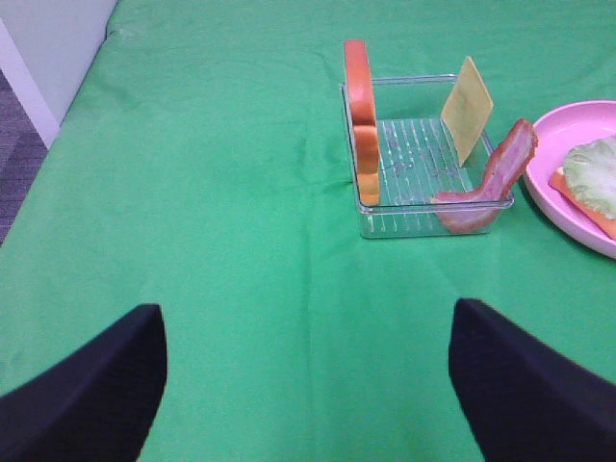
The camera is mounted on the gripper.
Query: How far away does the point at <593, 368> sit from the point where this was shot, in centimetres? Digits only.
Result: 36.2
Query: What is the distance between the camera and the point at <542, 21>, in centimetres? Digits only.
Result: 69.1
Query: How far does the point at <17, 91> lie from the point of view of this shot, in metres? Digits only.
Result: 0.523
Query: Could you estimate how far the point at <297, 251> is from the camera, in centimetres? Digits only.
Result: 43.7
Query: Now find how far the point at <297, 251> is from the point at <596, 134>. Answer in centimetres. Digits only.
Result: 35.3
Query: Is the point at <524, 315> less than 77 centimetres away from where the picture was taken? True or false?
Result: true
